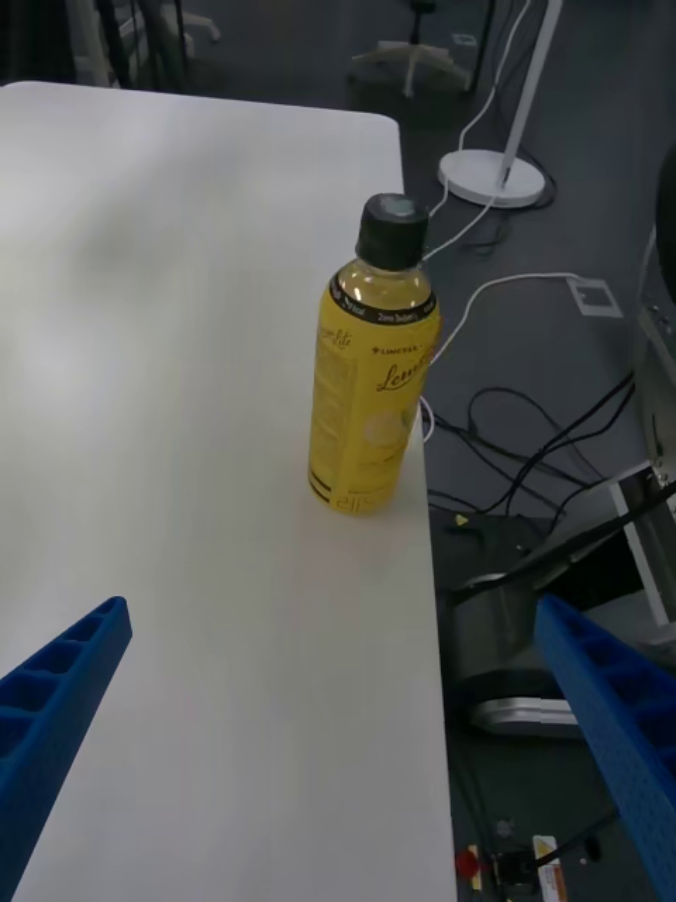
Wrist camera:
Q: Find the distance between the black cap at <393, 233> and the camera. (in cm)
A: 24.1cm.
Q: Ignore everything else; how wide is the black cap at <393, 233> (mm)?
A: 29mm.
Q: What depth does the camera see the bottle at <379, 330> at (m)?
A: 0.264m.
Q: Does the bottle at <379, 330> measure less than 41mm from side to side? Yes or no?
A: No.
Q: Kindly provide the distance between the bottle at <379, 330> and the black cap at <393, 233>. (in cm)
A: 4.4cm.
